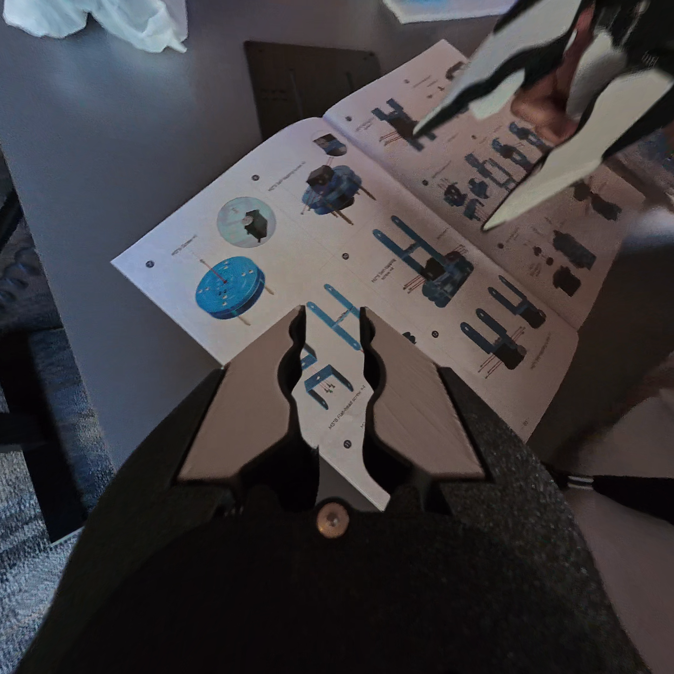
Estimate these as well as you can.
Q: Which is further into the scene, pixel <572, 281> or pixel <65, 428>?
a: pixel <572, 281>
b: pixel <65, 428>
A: b
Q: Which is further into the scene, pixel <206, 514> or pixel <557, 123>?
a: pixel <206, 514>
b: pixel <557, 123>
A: b
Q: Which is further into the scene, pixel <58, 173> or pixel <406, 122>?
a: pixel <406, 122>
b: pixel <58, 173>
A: a
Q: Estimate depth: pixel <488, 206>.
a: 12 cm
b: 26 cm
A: b
